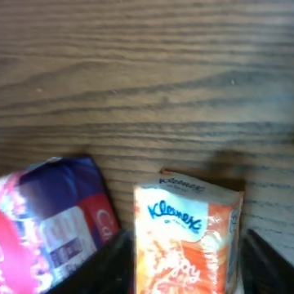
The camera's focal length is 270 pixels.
Query: The tissue pack at 186,240 within 1 cm of the fingers' ends?
A) No B) Yes
Result: A) No
